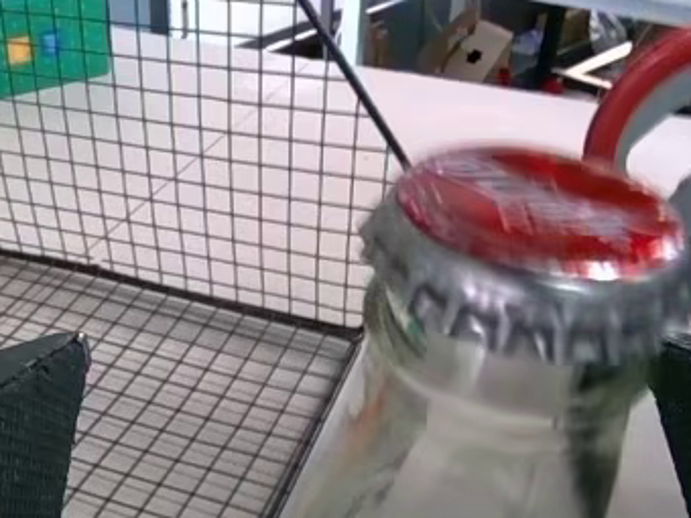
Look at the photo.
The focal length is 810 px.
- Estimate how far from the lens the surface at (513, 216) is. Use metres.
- 0.090 metres.
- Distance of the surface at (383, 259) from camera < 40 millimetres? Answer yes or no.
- No.
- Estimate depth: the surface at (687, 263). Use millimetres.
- 91 millimetres.
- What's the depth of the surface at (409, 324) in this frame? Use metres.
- 0.084 metres.
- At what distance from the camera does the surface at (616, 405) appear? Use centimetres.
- 8.5 centimetres.
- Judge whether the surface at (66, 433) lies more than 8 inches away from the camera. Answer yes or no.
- No.
